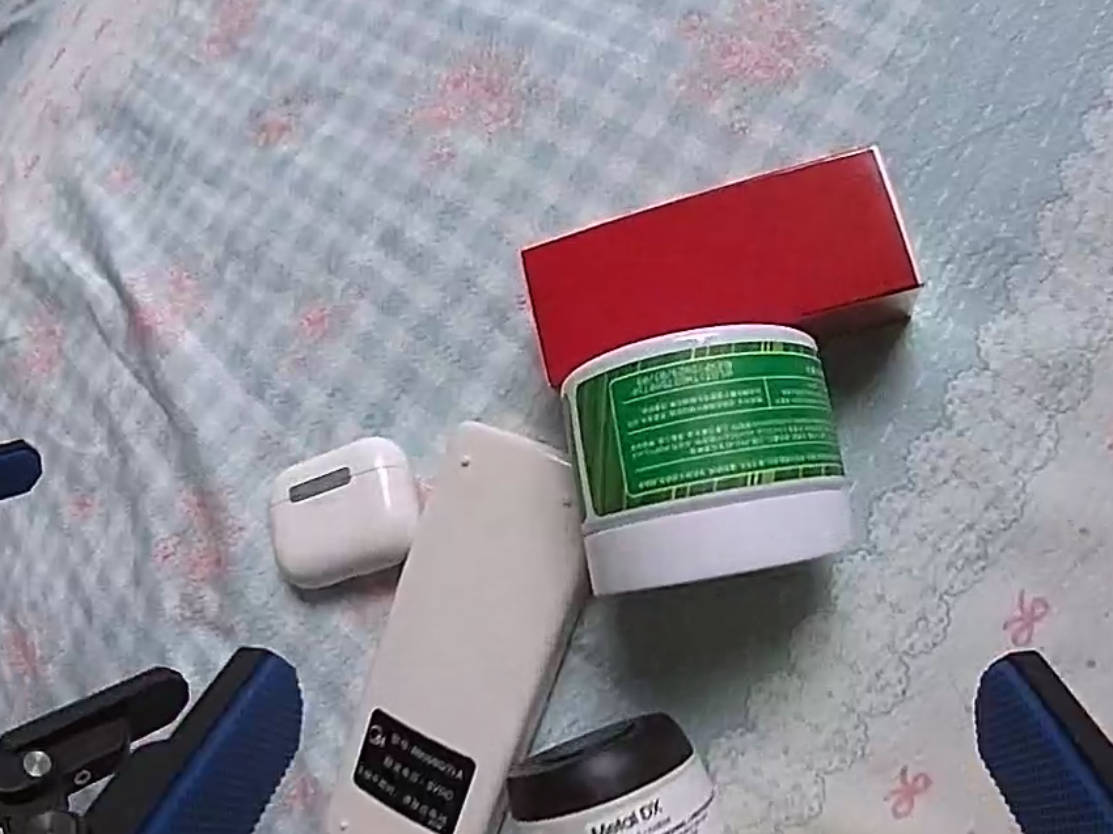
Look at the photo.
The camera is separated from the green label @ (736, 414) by 7 inches.
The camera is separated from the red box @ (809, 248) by 8 inches.
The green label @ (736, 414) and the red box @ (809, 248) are 2 inches apart.
